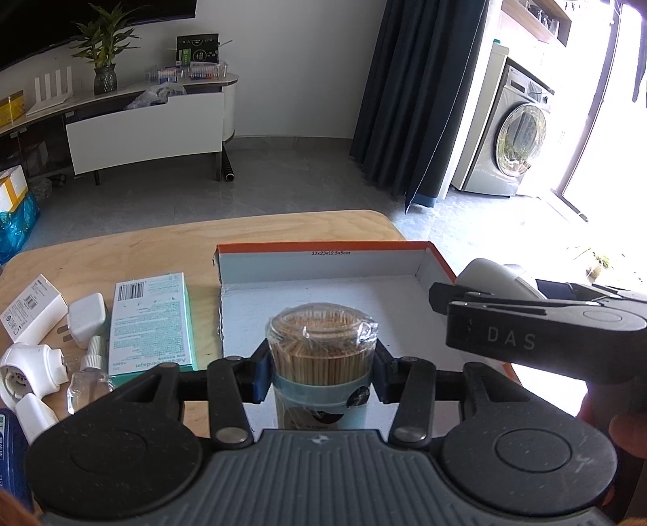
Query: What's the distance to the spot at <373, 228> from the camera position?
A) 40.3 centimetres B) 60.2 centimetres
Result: A
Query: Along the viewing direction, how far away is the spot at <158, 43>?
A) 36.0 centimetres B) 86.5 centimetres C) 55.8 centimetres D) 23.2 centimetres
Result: B
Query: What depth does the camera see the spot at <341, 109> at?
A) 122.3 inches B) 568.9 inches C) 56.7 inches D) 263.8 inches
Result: C
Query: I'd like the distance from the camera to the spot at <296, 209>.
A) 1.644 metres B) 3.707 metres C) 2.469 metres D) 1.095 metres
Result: D
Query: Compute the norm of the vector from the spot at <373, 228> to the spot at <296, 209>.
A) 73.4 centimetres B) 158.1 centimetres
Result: A
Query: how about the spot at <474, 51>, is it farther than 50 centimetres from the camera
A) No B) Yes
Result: B
